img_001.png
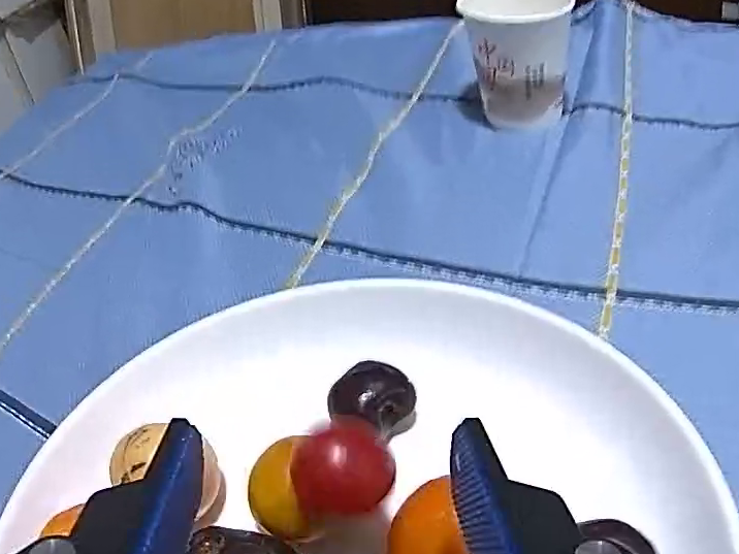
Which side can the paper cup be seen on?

Right

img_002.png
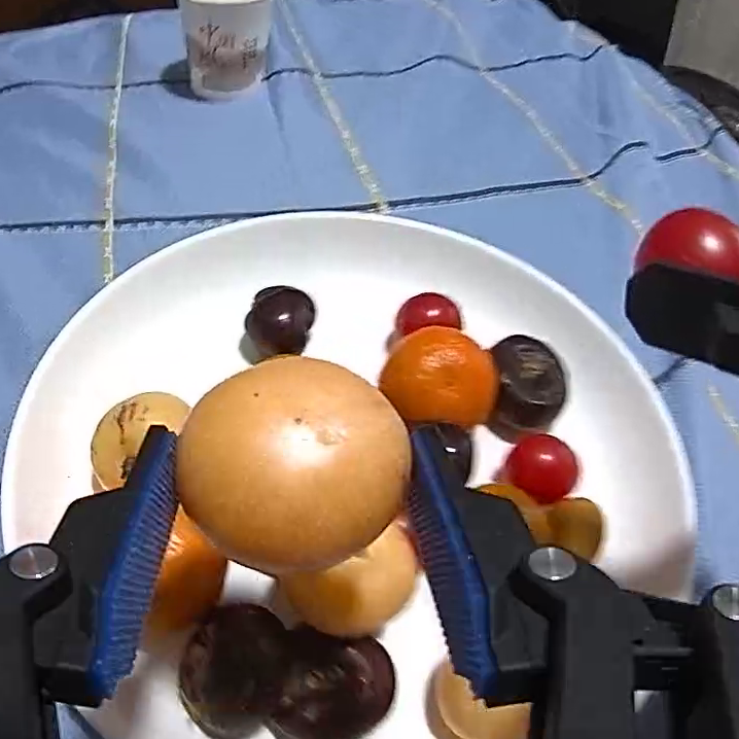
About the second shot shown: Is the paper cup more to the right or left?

Left

